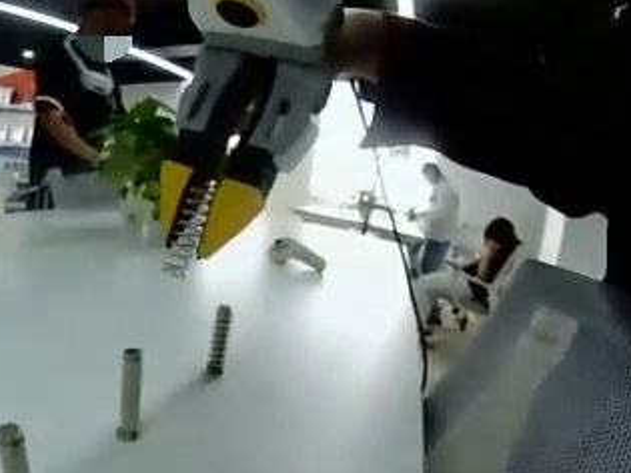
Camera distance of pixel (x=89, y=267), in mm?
about 608 mm

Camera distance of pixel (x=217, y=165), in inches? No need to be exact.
about 9 in

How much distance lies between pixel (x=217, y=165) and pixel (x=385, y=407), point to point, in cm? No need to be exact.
about 24 cm

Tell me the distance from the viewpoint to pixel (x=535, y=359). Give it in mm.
about 285 mm

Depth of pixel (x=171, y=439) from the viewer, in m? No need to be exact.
about 0.23 m

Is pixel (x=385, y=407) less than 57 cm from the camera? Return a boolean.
true

